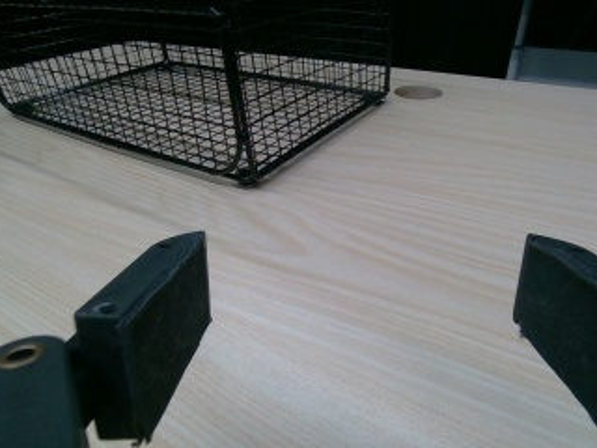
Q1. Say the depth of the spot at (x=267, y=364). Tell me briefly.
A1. Maybe 0.16 m.

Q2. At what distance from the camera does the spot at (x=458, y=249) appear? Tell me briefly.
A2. Close to 0.20 m.

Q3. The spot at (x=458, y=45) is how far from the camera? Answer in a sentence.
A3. That's 1.53 m.

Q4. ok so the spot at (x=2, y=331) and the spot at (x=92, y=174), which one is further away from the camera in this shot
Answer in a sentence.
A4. The spot at (x=92, y=174) is further.

